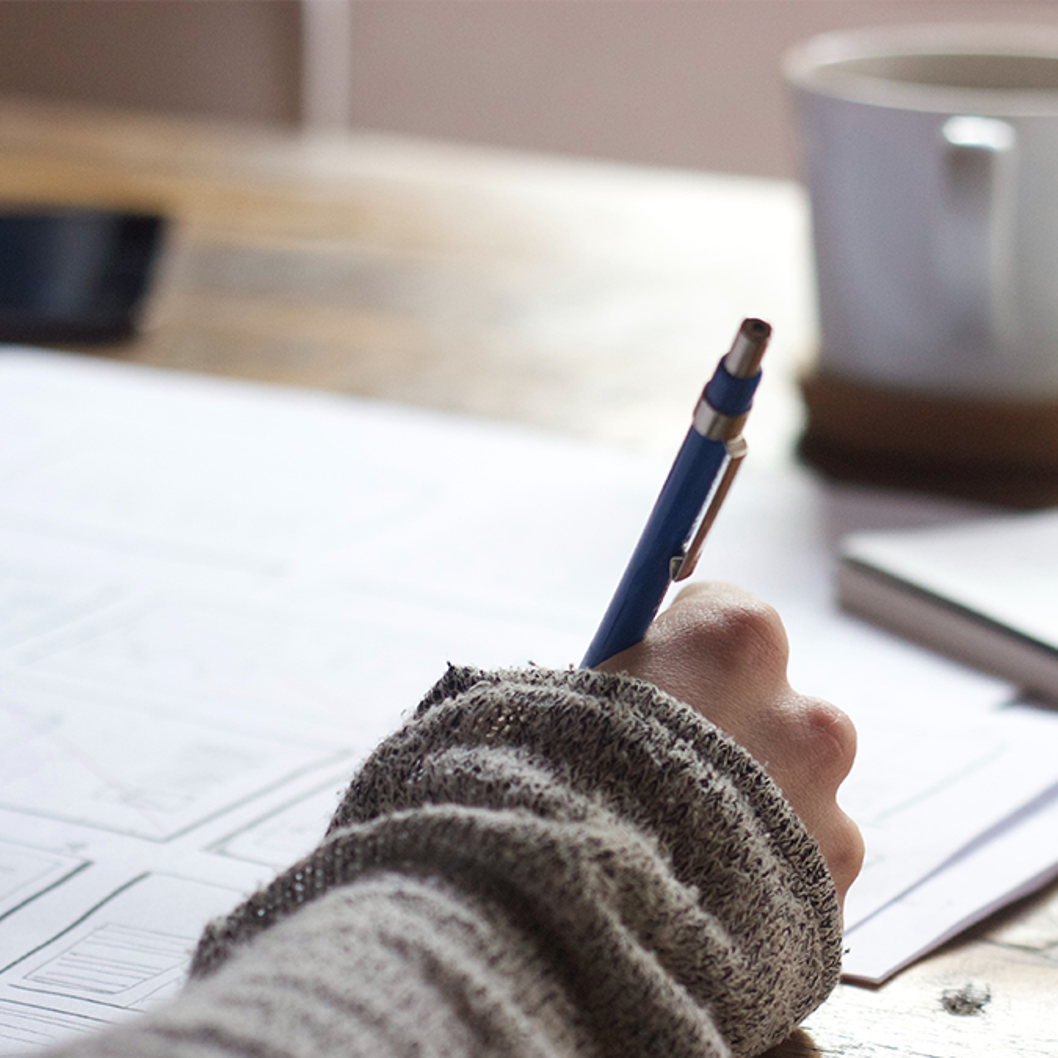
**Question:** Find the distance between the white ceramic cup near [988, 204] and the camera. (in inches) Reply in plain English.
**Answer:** Looking through the camera, the white ceramic cup near [988, 204] is about 26 inches away.

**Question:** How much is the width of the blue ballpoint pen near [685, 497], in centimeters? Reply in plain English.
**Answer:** The real width of the blue ballpoint pen near [685, 497] is roughly 1 centimeter.

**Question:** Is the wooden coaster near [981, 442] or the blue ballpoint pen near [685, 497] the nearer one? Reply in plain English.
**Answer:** Depth-wise, of the wooden coaster near [981, 442] and the blue ballpoint pen near [685, 497], the nearer is the blue ballpoint pen.

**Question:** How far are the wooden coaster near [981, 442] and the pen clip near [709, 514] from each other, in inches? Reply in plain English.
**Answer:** Measured in 3D, the distance from the wooden coaster near [981, 442] to the pen clip near [709, 514] is 10 inches.

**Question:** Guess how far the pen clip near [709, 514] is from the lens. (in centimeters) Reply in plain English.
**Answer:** The z-distance from the camera to the pen clip near [709, 514] is 46 centimeters.

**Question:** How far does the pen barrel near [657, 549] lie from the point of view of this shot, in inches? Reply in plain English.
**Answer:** From the viewpoint of this photo, the pen barrel near [657, 549] is 18 inches away.

